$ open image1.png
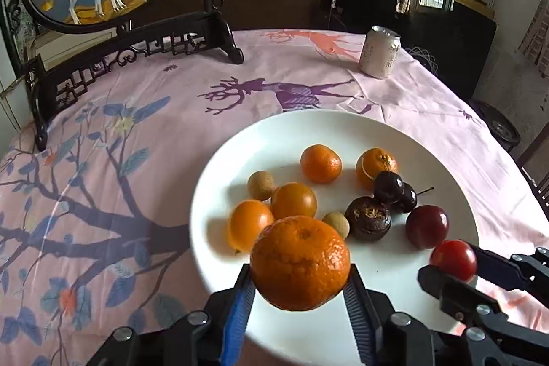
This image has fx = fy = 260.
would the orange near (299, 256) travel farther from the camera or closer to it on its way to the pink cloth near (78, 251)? farther
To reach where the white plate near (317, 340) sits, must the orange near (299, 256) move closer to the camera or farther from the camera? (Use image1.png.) farther
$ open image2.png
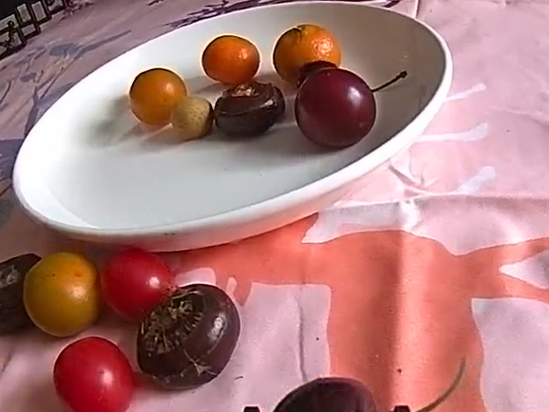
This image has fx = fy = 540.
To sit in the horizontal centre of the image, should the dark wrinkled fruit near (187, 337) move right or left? right
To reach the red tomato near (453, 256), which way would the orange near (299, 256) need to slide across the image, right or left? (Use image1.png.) right
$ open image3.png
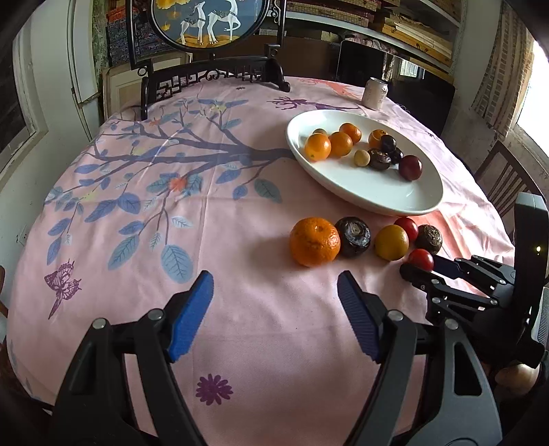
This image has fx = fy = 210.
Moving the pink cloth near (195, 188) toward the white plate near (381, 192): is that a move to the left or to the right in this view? right
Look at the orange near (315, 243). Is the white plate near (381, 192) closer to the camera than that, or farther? farther
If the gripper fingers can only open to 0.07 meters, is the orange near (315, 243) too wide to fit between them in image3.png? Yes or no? no
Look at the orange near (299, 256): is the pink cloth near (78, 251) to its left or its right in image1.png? left
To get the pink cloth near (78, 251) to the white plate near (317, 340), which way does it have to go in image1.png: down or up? down
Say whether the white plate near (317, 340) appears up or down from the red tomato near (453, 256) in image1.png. down
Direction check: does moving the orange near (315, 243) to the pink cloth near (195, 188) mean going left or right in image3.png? left
